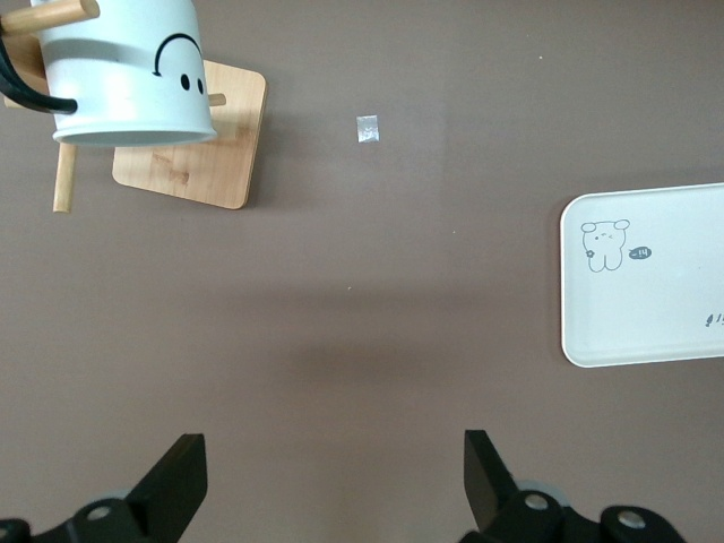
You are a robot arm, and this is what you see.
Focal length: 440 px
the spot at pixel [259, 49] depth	50.4 cm
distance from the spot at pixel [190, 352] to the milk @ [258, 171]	not found
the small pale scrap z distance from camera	51.8 cm
